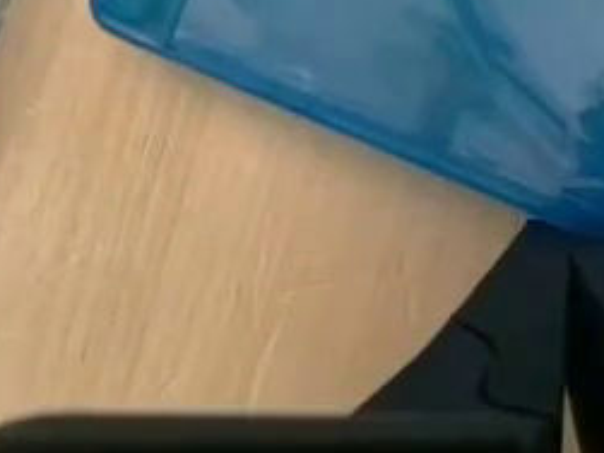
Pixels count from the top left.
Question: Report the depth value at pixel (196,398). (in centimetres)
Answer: 12 centimeters

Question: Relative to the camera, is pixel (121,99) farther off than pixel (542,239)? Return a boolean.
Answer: true

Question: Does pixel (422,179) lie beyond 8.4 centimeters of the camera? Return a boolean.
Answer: true

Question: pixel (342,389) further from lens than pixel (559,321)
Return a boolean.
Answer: true

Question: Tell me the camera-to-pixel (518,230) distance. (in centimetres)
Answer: 11 centimeters

